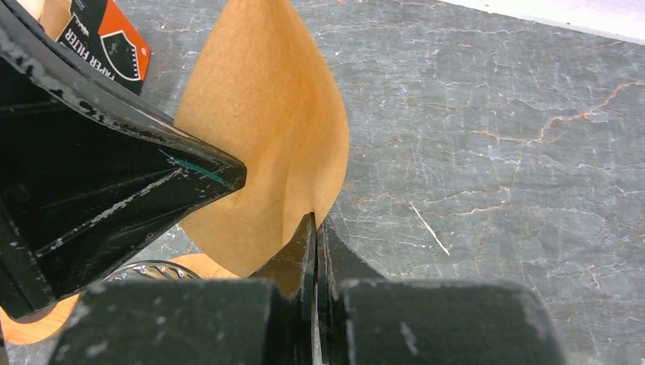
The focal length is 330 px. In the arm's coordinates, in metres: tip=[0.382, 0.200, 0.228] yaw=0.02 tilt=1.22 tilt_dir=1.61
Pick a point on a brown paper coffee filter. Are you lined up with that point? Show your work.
Brown paper coffee filter: pixel (261, 106)
Going straight down, the gripper lands at: (329, 264)
Gap right in the image: about -0.018 m
Gap up in the image: about 0.035 m
Image right, in the arm's axes = (cos(yaw), sin(yaw)) = (cos(0.02), sin(0.02)) = (1.000, 0.020)
Image up, in the arm's axes = (-sin(yaw), cos(yaw)) = (-0.020, 1.000)
Move = gap right * image right + gap up * image up = -0.018 * (1.000, 0.020) + 0.035 * (-0.020, 1.000) = (-0.019, 0.035) m
Target = tip + move = (0.382, 0.200) + (-0.019, 0.035) = (0.363, 0.235) m
Length of the move = sqrt((-0.019)^2 + 0.035^2) = 0.040 m
Lined up (within 0.02 m)? 0.040 >= 0.02, so no
